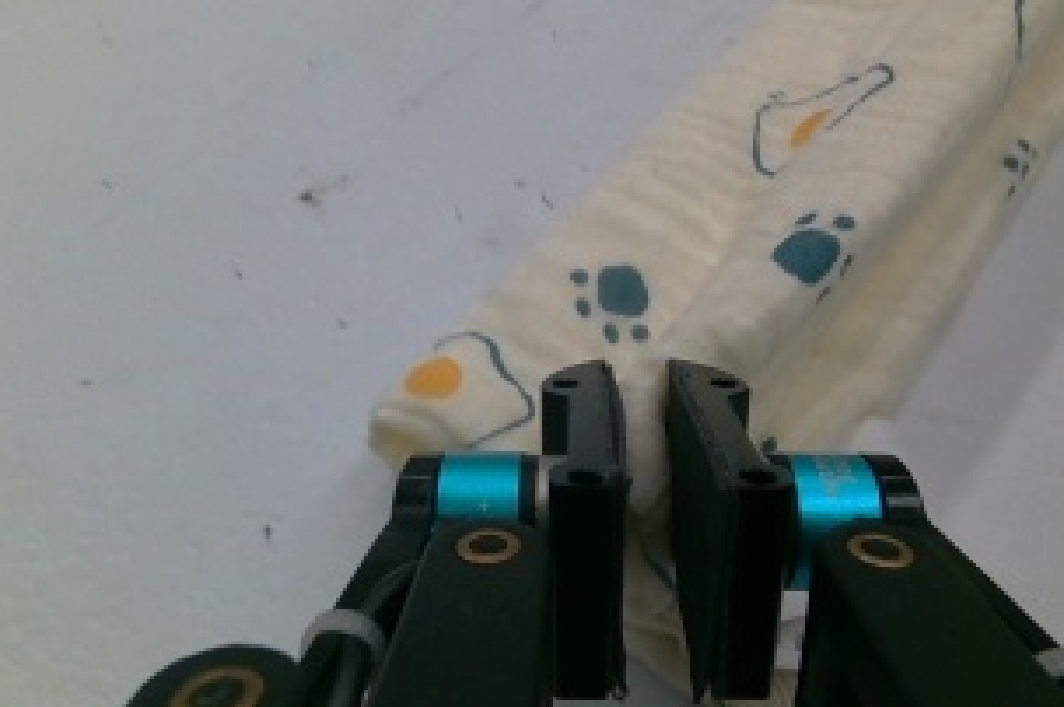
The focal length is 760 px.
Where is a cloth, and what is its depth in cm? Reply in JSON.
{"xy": [778, 243], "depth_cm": 14.3}
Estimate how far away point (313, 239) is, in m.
0.18
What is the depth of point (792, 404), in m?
0.13
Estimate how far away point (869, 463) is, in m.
0.09
